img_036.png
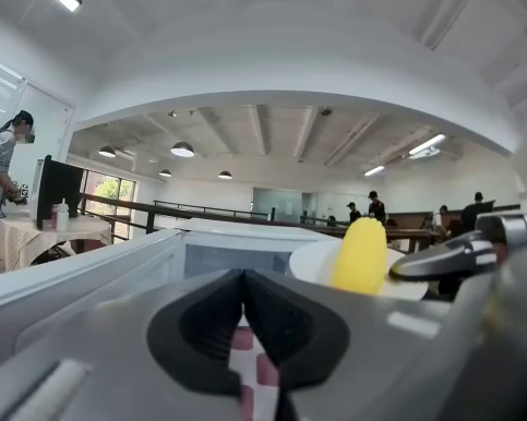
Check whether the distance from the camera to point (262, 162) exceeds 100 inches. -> yes
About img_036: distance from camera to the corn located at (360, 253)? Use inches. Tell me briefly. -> Close to 6.8 inches.
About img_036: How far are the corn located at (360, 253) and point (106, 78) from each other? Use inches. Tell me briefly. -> Estimated: 128.7 inches.
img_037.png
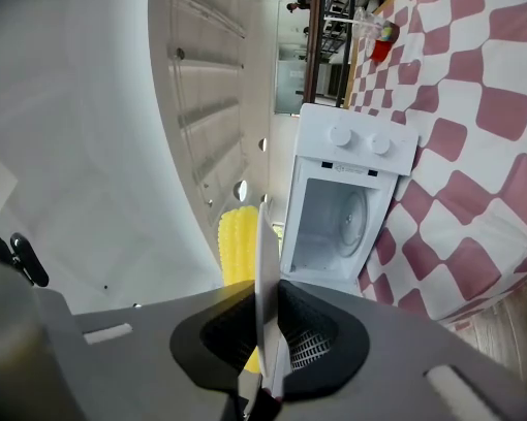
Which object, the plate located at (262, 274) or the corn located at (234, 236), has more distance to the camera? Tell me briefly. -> The corn is deeper.
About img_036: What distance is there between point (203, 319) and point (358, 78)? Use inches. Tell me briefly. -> Best guess: 74.6 inches.
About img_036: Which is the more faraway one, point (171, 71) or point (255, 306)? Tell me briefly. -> Point (171, 71) is further away.
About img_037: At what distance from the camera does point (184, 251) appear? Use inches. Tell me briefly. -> It's roughly 102.9 inches from the lens.
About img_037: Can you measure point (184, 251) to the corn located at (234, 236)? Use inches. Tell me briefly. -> Around 115.2 inches.
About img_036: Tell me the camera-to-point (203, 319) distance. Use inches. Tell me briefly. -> Roughly 2.8 inches from the viewpoint.
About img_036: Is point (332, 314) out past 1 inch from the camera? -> yes
